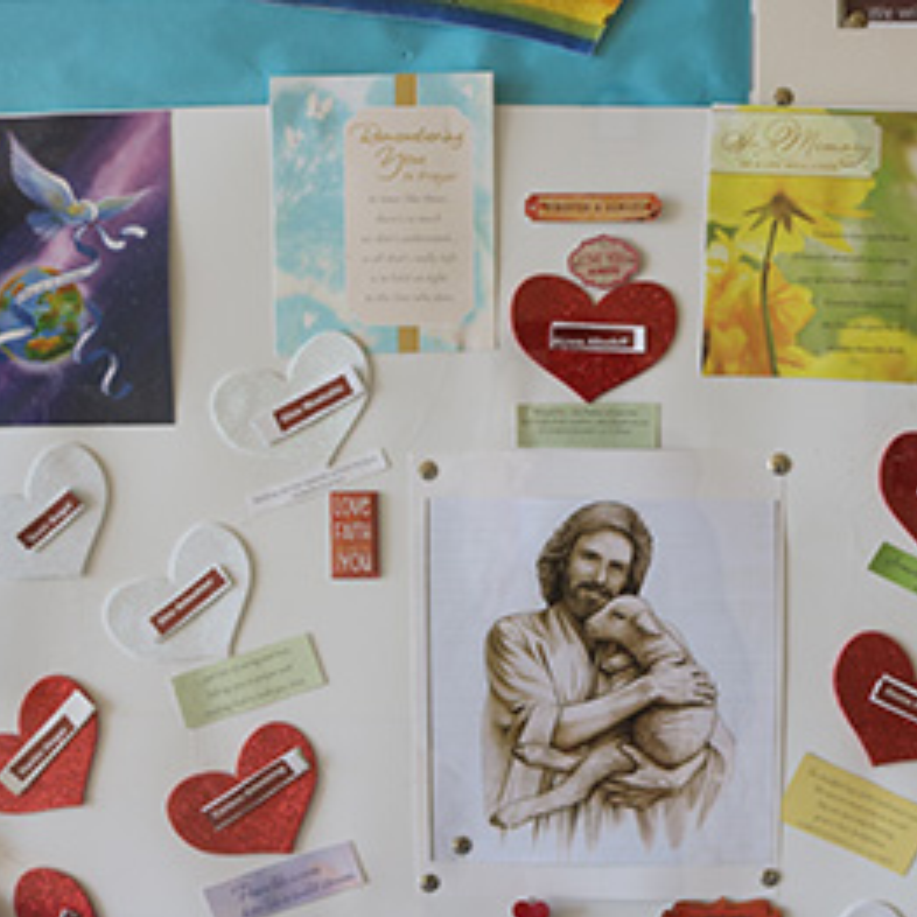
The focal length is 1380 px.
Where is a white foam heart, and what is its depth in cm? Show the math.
Pixel: (295, 400)
Edges: (218, 432), (369, 376)
Size in the image = √((369 - 218)² + (432 - 376)²) = 161 px
True size ≈ 9.2 cm
Depth = focal length × true size / size in the image = 1380 × 9.2 / 161 = 78.9 cm
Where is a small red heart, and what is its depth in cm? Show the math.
Pixel: (593, 313)
Edges: (512, 323), (673, 334)
Size in the image = √((673 - 512)² + (334 - 323)²) = 161 px
True size ≈ 9.2 cm
Depth = focal length × true size / size in the image = 1380 × 9.2 / 161 = 78.9 cm
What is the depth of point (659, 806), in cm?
81.4
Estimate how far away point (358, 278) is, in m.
0.791
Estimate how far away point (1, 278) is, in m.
0.799
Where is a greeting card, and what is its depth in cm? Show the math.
Pixel: (383, 211)
Edges: (376, 78), (393, 351)
Size in the image = √((393 - 376)² + (351 - 78)²) = 274 px
True size ≈ 15.6 cm
Depth = focal length × true size / size in the image = 1380 × 15.6 / 274 = 78.6 cm
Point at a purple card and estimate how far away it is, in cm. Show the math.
Pixel: (64, 267)
Edges: (64, 421), (68, 117)
Size in the image = √((68 - 64)² + (421 - 117)²) = 304 px
True size ≈ 17.5 cm
Depth = focal length × true size / size in the image = 1380 × 17.5 / 304 = 79.4 cm
